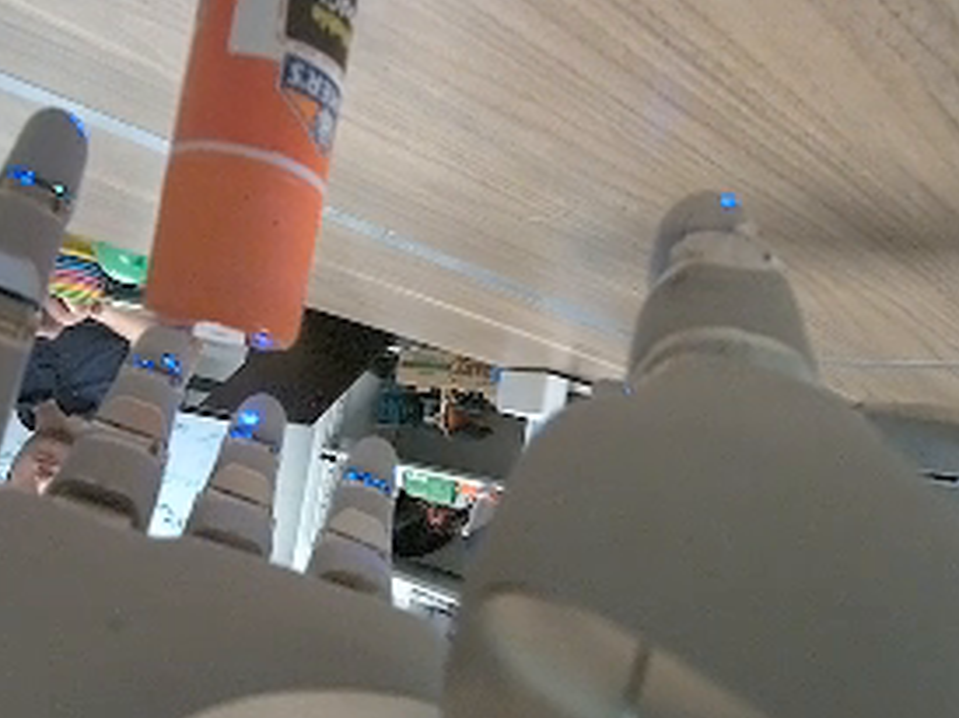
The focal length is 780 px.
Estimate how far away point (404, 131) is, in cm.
30.9
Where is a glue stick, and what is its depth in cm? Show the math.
Pixel: (274, 8)
Edges: (198, 4), (353, 32)
Apparent size = sqrt((353 - 198)**2 + (32 - 4)**2) = 158 px
True size ~ 2.6 cm
Depth = focal length * true size / apparent size = 780 * 2.6 / 158 = 12.8 cm
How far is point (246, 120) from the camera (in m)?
0.124
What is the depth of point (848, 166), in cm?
26.7
